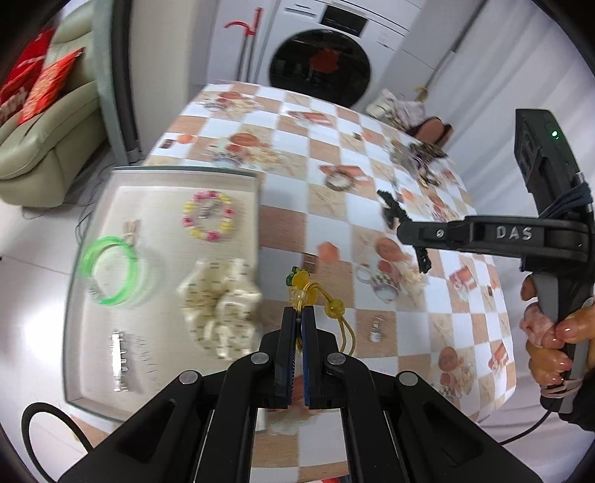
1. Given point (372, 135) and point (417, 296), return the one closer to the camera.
Point (417, 296), I think.
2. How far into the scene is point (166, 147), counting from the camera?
Roughly 35.9 centimeters.
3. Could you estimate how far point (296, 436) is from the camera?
It's 20.2 centimeters away.
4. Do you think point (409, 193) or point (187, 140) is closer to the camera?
Point (187, 140) is in front.
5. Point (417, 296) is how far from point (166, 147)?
Around 52.5 centimeters.
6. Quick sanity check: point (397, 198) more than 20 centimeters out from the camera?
yes
